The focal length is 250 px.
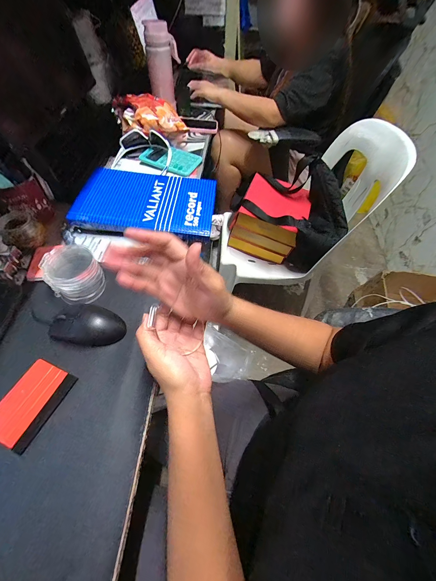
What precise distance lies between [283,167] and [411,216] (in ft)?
2.592

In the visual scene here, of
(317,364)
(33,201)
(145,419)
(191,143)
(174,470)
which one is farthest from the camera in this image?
(191,143)

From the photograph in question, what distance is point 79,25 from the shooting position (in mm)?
774

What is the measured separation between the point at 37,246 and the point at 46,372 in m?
0.265

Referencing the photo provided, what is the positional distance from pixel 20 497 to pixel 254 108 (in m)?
1.101

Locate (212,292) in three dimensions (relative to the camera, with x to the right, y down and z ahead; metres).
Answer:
(-0.006, 0.002, 0.273)

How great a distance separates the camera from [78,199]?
52.4 centimetres

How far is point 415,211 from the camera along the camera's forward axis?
4.182 feet

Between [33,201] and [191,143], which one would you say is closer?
[33,201]

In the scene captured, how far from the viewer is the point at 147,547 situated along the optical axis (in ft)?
1.495

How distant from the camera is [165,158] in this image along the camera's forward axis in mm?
681

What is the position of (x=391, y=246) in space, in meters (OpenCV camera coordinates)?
(1.024, -0.257, 1.464)

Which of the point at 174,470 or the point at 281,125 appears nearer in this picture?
the point at 174,470

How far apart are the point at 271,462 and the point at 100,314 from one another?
311mm

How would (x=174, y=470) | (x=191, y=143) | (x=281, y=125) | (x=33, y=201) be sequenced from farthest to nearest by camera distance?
(x=281, y=125) → (x=191, y=143) → (x=33, y=201) → (x=174, y=470)

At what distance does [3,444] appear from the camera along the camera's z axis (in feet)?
1.012

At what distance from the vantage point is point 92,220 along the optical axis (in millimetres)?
501

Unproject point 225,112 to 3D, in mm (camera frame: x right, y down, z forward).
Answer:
(29, -676, 945)

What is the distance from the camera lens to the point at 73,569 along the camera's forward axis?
0.264m

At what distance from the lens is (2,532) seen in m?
0.267

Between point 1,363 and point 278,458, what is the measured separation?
0.397m

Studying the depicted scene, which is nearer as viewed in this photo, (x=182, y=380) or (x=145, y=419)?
(x=182, y=380)

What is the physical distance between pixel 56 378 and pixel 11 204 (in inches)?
14.05
